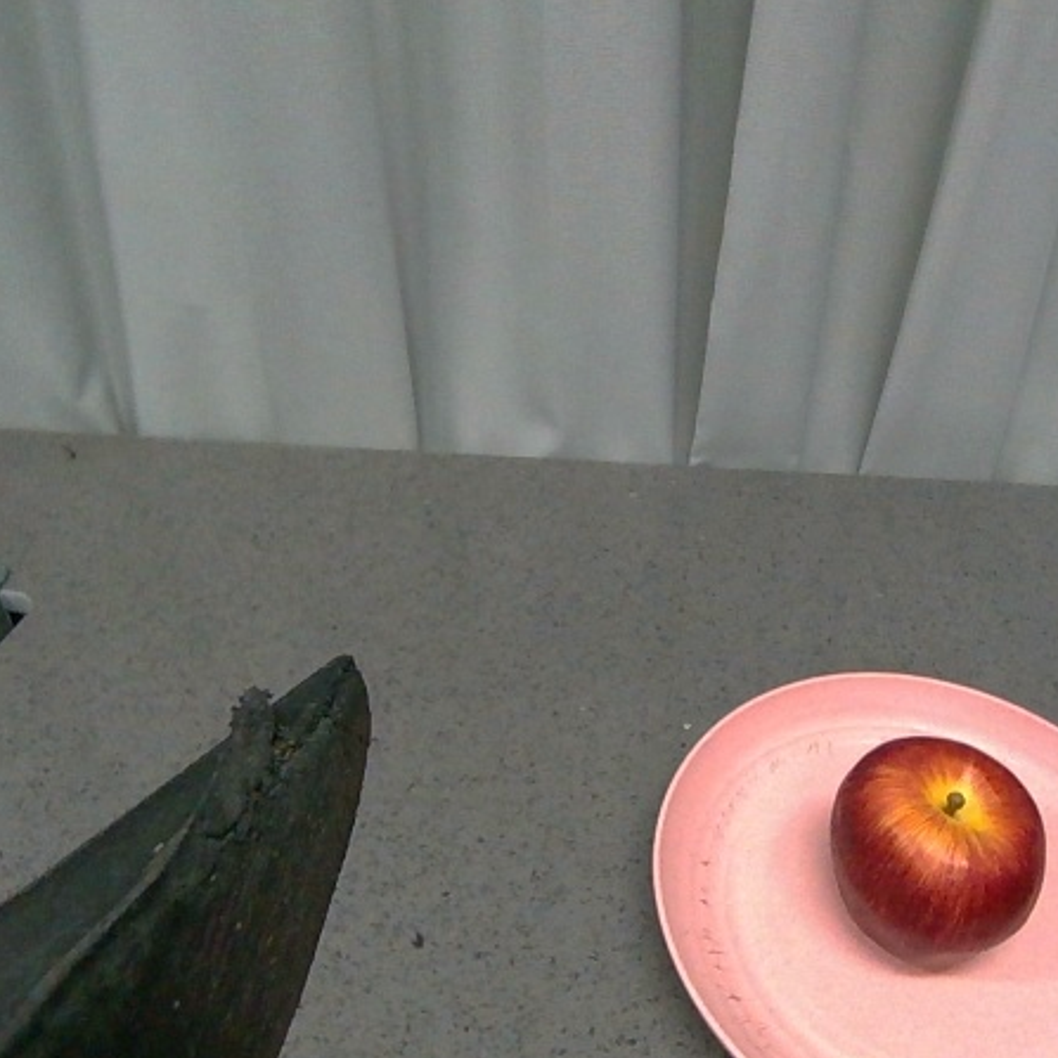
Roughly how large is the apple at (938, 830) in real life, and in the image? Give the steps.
Actual span ~ 8.2 cm
Edges: (938, 737), (938, 964)
Span in pixels = 964 - 737 = 227 px
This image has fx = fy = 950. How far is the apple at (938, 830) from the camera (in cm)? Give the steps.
Distance = focal length * actual span / span in pixels = 950 * 8.2 / 227 = 34.3 cm
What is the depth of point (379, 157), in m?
0.58
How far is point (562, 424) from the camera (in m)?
0.68
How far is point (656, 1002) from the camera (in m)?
0.36
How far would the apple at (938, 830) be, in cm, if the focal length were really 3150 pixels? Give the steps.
Distance = focal length * actual span / span in pixels = 3150 * 8.2 / 227 = 113.8 cm
